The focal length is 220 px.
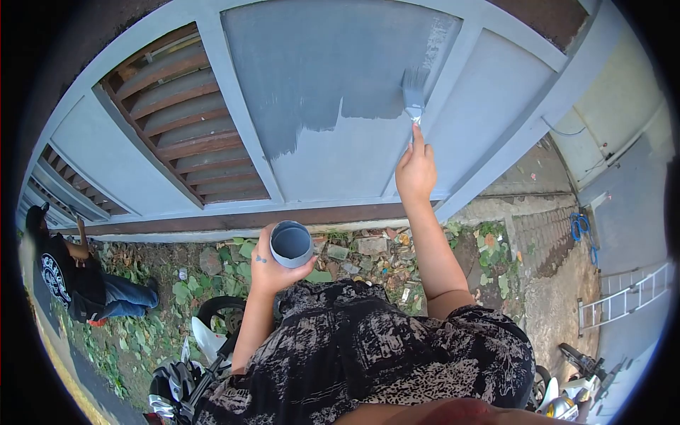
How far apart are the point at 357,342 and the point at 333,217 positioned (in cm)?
97.9

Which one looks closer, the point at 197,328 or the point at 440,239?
the point at 440,239

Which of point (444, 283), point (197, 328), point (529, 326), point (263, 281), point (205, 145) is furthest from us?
point (529, 326)

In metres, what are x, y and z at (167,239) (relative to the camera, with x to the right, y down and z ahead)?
(-1.372, 0.217, 1.199)

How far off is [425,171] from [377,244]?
101.0 cm

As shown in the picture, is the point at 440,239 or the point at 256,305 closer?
the point at 256,305

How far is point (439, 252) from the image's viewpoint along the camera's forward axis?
402 mm

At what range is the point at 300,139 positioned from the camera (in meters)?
0.58

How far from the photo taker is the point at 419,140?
0.41 meters

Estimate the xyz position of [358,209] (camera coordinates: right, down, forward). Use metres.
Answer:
(0.048, -0.004, 1.130)

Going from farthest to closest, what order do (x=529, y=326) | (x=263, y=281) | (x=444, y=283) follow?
1. (x=529, y=326)
2. (x=444, y=283)
3. (x=263, y=281)

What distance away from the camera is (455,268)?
40.4 centimetres

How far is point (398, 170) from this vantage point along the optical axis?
426 millimetres

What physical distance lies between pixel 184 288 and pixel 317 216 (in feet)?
4.02

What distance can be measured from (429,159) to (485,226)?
5.377 feet

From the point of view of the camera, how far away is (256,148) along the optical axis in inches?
21.84

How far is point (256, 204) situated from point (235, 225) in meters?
0.43

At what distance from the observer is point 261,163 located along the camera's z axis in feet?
2.07

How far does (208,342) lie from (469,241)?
191.0 cm

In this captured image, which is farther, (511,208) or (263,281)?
(511,208)

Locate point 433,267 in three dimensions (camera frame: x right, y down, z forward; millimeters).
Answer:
(168, 114, 405)

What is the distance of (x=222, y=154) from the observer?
62.9 cm

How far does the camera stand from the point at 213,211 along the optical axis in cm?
87.7
